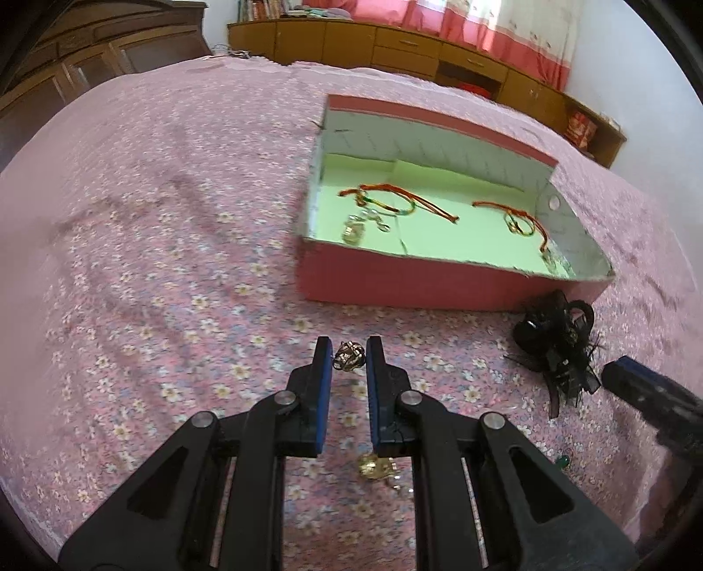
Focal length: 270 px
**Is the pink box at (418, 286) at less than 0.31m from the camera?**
yes

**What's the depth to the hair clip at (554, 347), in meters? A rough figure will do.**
about 0.13m

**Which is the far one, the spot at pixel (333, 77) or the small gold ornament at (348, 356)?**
the spot at pixel (333, 77)

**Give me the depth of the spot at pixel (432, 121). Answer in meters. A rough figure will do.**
about 0.22m

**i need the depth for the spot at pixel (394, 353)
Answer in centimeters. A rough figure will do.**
about 15cm

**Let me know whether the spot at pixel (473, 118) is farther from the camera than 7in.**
yes

